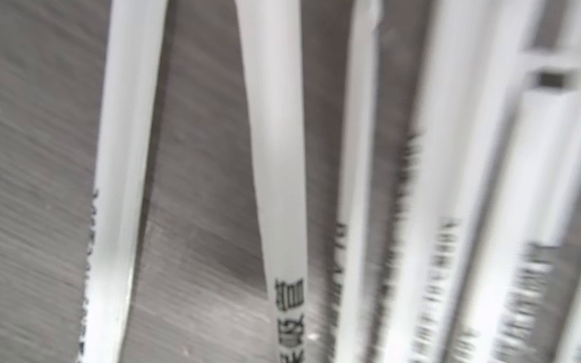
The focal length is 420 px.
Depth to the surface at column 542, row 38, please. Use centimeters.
Roughly 10.9 cm
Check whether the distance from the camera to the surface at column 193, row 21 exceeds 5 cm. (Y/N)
Y
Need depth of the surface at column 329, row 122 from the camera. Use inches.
Roughly 4.3 in
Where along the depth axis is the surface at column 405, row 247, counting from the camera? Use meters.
Roughly 0.120 m
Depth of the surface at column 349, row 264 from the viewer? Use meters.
Roughly 0.119 m
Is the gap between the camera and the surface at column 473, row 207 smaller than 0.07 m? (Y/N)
N
